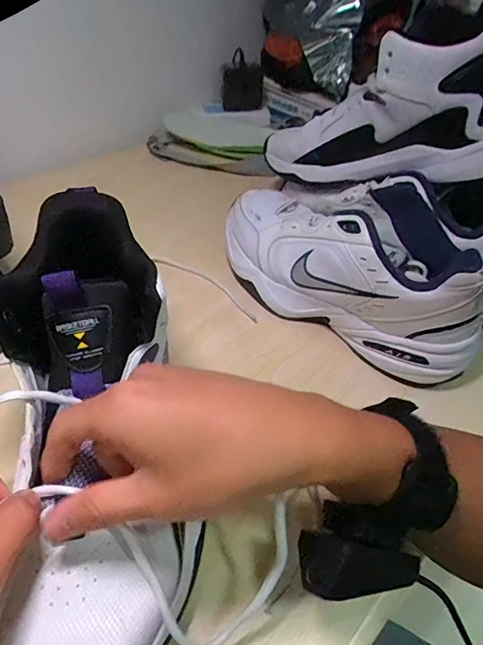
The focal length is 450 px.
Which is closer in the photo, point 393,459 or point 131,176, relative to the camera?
point 393,459

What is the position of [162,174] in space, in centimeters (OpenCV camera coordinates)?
(-10.6, -19.8, 60.7)

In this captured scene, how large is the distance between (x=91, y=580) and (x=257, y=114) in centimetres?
69.6

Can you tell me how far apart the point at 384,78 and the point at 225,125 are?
0.41m

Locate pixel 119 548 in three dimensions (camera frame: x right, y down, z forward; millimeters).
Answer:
(-62, 116, 232)

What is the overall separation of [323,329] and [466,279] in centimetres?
13.9

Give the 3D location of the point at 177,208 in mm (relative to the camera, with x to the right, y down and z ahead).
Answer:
(-80, -142, 560)

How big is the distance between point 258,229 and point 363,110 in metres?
0.14

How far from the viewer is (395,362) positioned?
38.3 centimetres

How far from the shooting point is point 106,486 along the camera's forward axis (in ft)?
0.68

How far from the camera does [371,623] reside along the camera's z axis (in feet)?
0.85

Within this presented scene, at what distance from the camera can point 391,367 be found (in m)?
0.39

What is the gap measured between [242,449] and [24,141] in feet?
1.99

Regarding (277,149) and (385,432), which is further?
(277,149)

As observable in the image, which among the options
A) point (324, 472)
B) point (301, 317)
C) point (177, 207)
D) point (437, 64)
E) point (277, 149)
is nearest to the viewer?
point (324, 472)

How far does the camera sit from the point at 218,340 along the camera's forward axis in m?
0.42

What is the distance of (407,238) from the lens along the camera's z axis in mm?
410

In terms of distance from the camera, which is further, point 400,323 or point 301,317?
point 301,317

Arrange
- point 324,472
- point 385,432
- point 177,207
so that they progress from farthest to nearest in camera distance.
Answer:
point 177,207 > point 385,432 > point 324,472

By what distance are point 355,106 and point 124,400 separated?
361 mm

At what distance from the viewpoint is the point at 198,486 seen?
7.73 inches

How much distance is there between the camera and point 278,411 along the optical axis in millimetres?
211

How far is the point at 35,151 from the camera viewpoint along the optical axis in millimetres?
633
